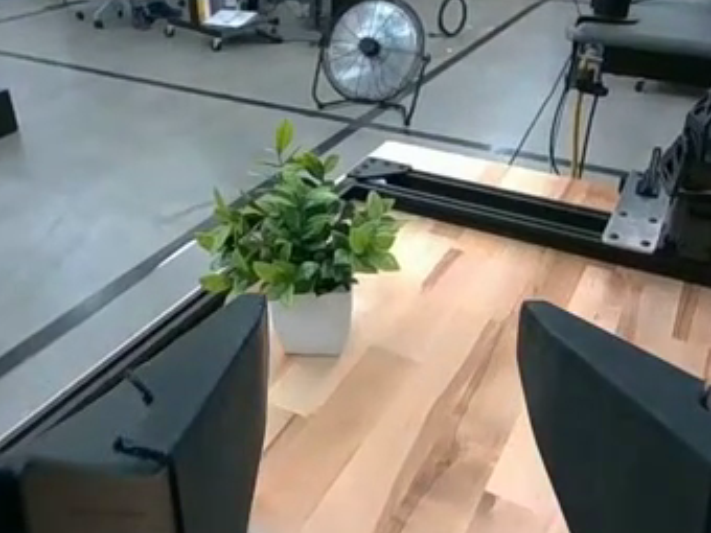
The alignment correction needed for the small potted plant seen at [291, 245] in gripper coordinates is 47 millimetres to the left and 139 millimetres down.
